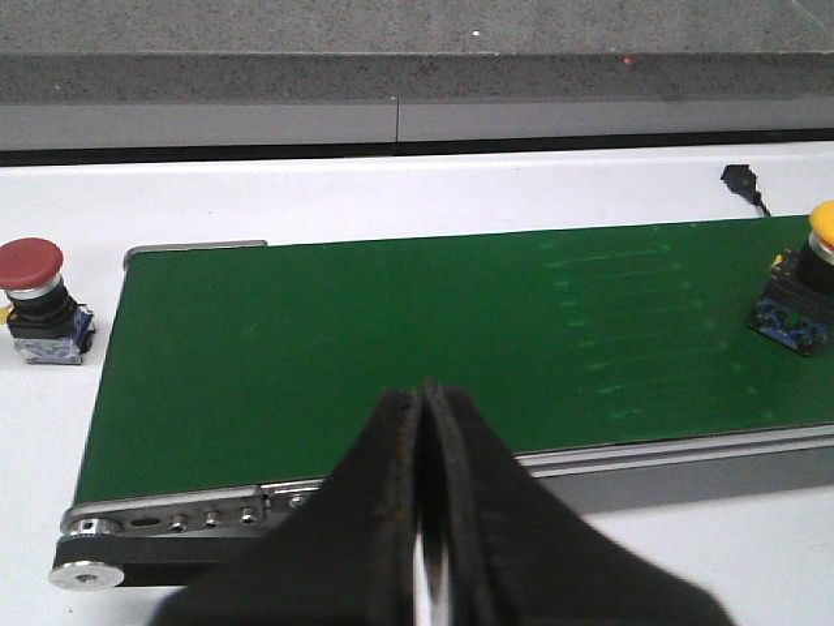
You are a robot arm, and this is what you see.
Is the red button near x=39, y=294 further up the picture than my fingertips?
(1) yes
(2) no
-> 1
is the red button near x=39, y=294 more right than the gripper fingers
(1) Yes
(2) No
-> 2
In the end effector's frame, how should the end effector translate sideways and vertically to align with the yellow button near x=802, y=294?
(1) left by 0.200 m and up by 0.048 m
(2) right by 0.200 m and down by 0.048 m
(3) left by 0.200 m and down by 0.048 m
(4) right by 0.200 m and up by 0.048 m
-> 2
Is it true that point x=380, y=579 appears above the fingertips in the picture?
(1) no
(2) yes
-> 1
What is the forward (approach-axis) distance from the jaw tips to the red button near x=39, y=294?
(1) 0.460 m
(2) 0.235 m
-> 2
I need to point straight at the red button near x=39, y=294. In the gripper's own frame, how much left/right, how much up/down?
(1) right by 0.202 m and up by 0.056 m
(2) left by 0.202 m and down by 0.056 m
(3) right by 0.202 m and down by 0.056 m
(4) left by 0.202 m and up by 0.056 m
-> 2
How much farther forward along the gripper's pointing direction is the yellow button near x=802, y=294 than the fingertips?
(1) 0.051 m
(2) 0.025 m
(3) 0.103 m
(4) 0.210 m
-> 4
